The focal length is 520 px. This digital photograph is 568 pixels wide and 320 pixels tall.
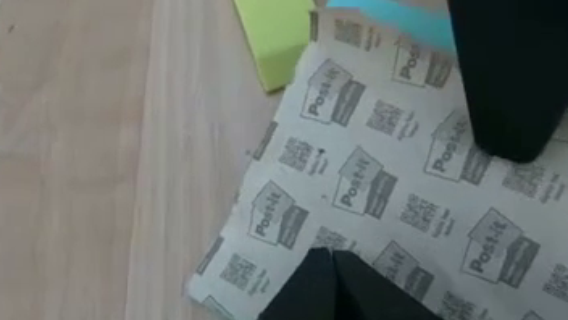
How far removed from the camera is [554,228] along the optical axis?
0.093 m

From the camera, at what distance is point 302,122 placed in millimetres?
109

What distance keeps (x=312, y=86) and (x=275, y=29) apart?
16 millimetres

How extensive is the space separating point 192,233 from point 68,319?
28mm

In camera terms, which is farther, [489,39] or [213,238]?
[213,238]

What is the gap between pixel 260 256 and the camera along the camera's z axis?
10.3 centimetres

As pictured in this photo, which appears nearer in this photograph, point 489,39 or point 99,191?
point 489,39

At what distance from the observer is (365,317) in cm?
7.5

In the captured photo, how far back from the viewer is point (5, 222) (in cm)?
10.7

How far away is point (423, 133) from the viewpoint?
10.3 centimetres

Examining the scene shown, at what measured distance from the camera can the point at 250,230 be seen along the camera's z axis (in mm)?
104

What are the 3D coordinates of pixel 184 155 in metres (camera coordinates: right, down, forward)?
(-0.021, -0.001, 0.109)

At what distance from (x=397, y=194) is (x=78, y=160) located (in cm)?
6.6

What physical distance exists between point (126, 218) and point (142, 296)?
0.016 metres

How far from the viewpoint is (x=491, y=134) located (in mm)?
92

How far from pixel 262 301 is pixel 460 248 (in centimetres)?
3.9

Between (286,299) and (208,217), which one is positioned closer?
(286,299)

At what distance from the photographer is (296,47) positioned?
11.4 cm

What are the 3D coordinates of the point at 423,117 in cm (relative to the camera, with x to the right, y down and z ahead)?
(2.7, -0.8, 10.3)

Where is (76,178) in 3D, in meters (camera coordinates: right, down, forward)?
(-0.043, 0.004, 0.109)

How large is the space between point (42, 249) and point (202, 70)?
50 mm
